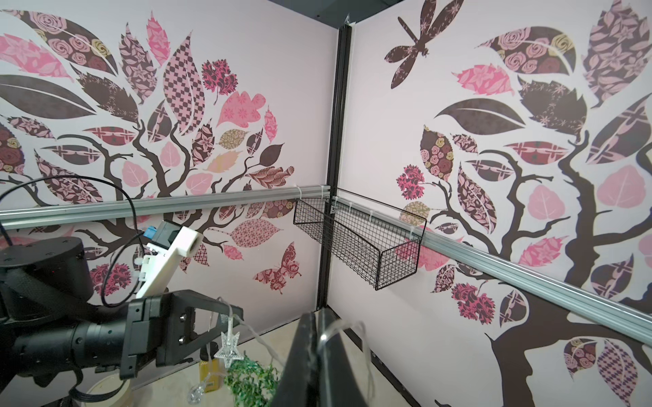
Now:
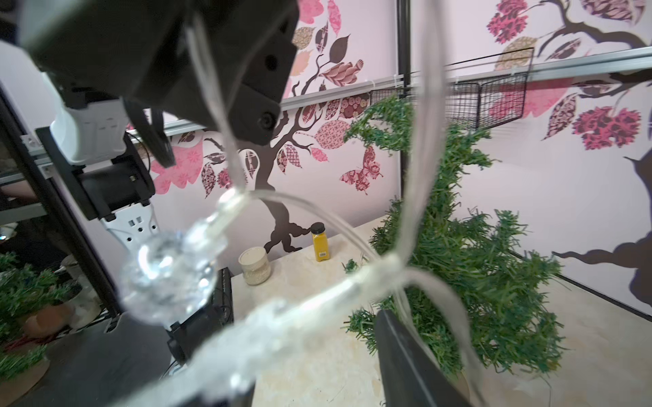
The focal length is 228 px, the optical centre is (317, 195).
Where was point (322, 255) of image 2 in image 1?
[209, 385]
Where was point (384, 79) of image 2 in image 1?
[311, 188]
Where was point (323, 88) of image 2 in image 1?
[248, 187]
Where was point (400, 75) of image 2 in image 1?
[328, 186]
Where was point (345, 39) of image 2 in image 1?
[279, 146]
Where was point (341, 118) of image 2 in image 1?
[263, 217]
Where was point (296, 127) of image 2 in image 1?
[210, 223]
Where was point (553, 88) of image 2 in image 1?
[439, 253]
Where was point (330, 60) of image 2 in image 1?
[260, 163]
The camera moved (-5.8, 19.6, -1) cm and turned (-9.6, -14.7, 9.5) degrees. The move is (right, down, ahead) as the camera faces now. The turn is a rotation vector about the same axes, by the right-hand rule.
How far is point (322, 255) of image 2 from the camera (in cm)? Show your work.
In image 1: (209, 385)
Lens distortion: small, but non-square pixels can throw off triangulation
Depth by eye ≈ 70.1 cm
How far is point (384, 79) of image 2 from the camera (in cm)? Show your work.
In image 1: (311, 188)
Lens distortion: small, but non-square pixels can throw off triangulation
Depth by eye ≈ 76.6 cm
